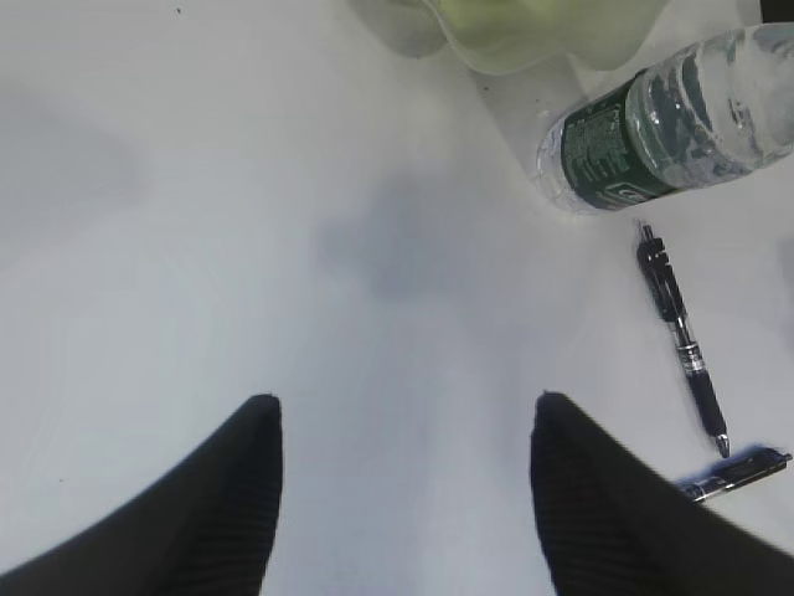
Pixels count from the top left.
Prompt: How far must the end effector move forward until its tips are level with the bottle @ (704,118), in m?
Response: 0.153 meters

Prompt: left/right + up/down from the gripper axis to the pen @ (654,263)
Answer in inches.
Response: right: 5.8 inches / down: 1.9 inches

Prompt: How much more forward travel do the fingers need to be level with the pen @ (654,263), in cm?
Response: 24.1 centimeters

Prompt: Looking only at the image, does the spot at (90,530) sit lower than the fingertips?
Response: yes

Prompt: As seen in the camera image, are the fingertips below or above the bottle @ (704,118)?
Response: below

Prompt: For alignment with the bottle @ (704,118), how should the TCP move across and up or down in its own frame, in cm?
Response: right: 11.9 centimeters / up: 4.4 centimeters

